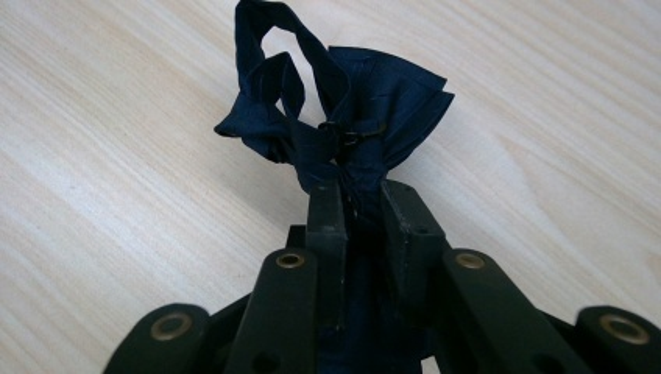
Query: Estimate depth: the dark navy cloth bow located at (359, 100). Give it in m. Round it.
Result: 0.12
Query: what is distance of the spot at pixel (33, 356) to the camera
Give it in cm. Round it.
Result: 14
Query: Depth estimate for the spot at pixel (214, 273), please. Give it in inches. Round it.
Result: 6
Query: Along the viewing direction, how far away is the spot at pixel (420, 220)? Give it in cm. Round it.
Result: 8
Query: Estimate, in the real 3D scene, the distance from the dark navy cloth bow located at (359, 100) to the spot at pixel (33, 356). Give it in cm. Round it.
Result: 17
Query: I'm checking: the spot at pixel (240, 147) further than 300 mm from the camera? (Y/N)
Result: N
